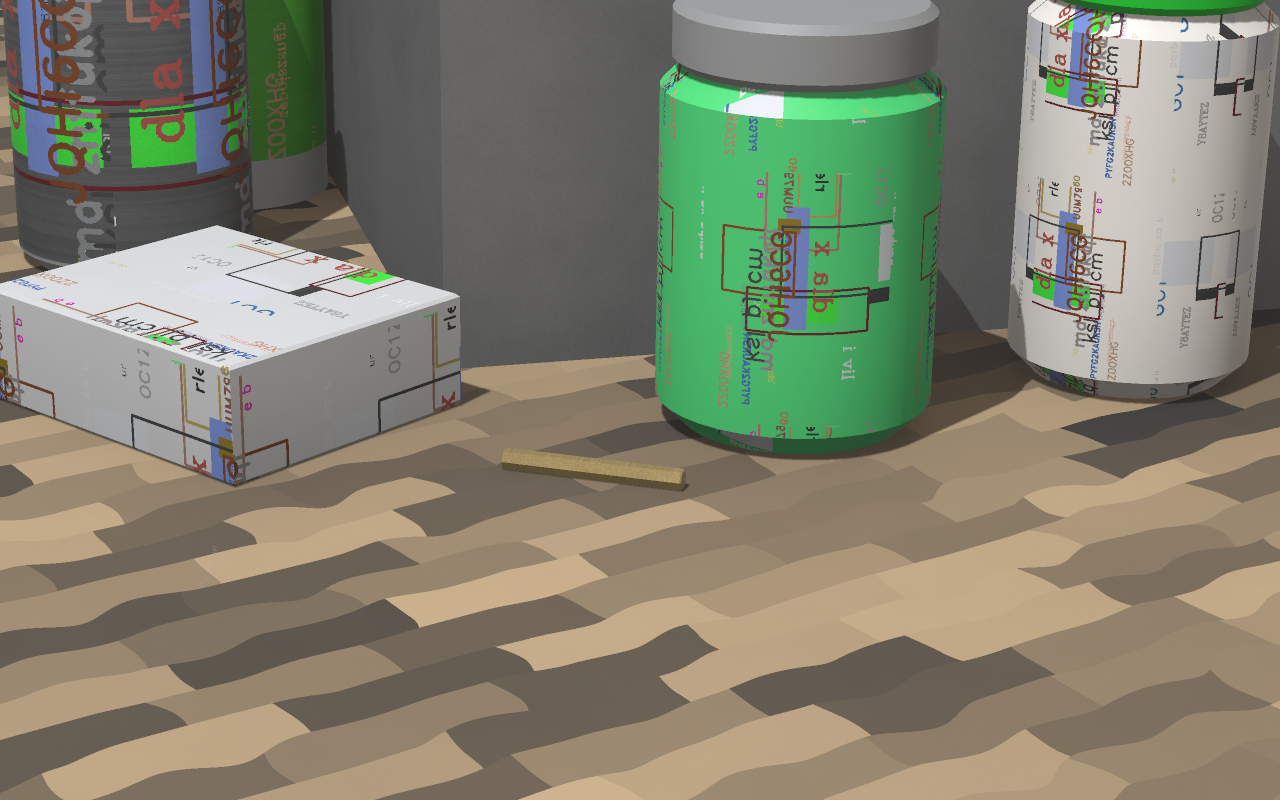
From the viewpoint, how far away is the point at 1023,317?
663mm

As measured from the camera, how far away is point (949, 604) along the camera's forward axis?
0.539 m

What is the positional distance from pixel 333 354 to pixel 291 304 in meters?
0.025

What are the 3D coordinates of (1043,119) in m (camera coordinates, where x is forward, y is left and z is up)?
(0.643, -0.097, 0.068)

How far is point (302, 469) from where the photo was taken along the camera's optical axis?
1.981 ft

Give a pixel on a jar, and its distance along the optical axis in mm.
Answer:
(799, 220), 592 mm

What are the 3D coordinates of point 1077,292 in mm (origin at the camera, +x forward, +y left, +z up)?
(646, -106, 26)

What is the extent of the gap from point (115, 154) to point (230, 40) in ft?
0.147

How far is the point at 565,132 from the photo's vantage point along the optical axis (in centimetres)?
65.6

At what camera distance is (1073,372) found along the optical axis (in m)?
0.653

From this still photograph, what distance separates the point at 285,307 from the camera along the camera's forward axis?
62.3cm

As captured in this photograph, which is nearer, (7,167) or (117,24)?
(117,24)

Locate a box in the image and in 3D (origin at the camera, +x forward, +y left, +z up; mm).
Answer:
(228, 351), at (593, 92, 11)

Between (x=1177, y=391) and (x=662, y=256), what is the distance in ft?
0.443

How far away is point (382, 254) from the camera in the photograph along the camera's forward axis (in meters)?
0.752

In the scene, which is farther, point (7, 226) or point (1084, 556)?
point (7, 226)

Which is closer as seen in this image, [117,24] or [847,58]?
[847,58]

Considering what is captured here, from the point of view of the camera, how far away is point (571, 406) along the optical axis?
25.40 inches

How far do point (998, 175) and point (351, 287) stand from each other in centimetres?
17.3
